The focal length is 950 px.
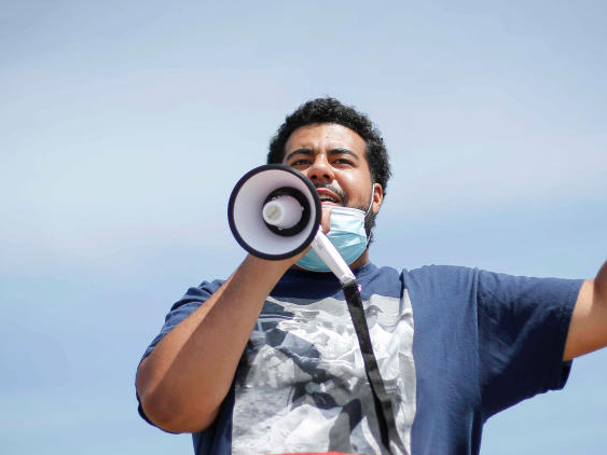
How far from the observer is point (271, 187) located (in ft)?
9.12

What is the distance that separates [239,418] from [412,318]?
665mm

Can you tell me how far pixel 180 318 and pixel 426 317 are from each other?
0.80m

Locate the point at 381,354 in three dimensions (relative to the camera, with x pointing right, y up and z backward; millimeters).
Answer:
(238, -388, -2907)

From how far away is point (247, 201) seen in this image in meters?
2.77

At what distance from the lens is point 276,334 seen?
2.95 meters

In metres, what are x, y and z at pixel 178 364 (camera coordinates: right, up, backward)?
(-0.36, -0.40, -2.74)

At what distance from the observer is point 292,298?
3190 millimetres

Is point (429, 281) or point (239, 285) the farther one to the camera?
point (429, 281)

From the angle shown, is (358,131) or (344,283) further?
(358,131)

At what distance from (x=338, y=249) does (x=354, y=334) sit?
1.29 ft

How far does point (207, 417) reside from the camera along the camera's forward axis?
2802 mm

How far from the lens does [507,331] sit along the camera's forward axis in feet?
9.97

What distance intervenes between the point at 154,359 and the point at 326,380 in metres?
0.52

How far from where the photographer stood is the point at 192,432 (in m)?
2.95

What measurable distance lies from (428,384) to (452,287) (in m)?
0.43

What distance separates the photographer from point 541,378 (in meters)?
2.99

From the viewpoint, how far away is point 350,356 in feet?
9.42

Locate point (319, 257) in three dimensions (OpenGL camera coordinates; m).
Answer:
(0.05, -0.10, -3.12)

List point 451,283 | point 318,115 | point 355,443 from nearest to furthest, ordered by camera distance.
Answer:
point 355,443 → point 451,283 → point 318,115

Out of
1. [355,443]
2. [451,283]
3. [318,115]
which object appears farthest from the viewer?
[318,115]

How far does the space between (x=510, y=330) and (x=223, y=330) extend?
95 centimetres

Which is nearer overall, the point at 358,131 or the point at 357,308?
the point at 357,308
